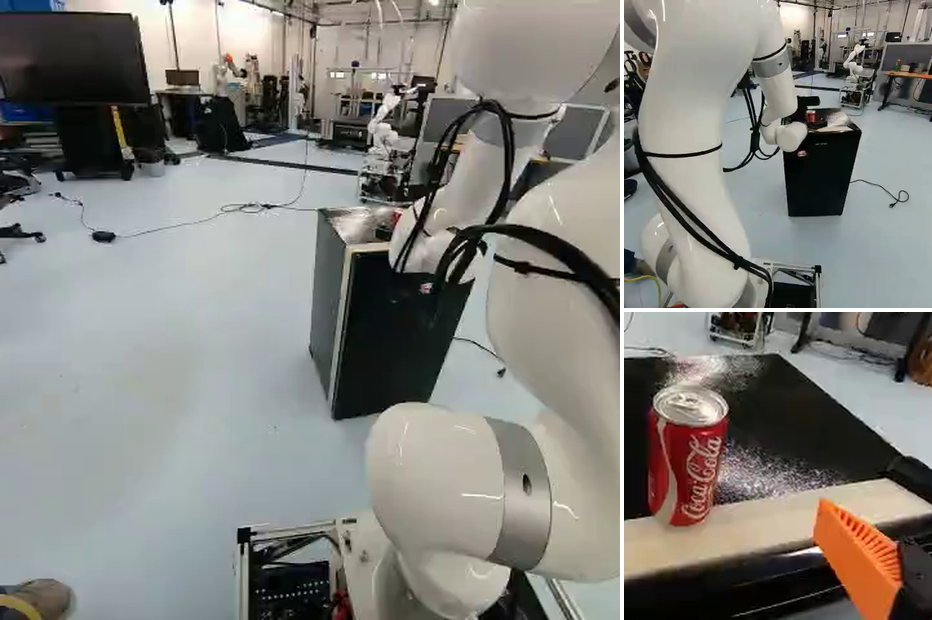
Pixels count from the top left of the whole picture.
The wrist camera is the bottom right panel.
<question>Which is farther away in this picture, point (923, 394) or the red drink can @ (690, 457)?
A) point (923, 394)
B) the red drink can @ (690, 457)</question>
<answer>A</answer>
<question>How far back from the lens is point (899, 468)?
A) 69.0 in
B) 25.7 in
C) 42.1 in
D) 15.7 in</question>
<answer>D</answer>
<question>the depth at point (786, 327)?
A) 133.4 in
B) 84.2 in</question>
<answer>A</answer>
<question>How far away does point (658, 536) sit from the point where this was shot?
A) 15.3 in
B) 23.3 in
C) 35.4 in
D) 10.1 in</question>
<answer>D</answer>
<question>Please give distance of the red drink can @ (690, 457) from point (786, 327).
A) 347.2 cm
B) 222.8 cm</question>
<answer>A</answer>
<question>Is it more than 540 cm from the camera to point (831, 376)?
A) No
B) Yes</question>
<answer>A</answer>
